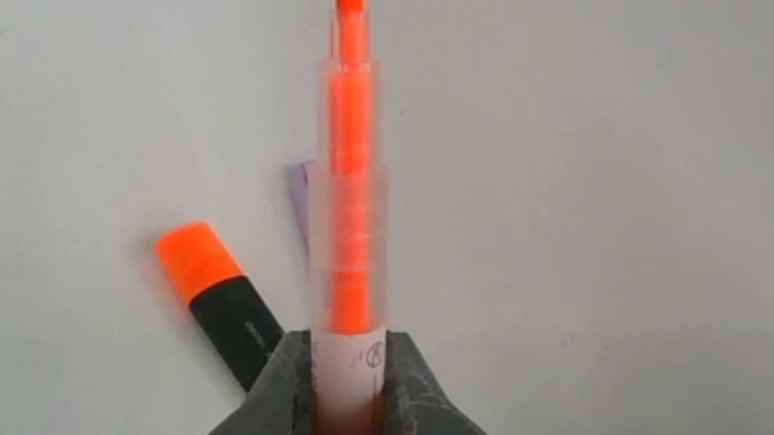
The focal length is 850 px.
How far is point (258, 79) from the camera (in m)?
0.44
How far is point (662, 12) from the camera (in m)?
0.59
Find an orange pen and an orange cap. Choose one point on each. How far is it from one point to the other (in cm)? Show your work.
Orange pen: at (347, 256), depth ≈ 11.1 cm
Orange cap: at (197, 262), depth ≈ 34.0 cm
Difference across the image ≈ 6.4 cm
Depth difference = 34.0 - 11.1 = 22.9 cm
Total distance = √(difference across the image² + depth difference²) = √(6.4² + 22.9²) = 23.8 cm
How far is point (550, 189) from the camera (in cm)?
44.4
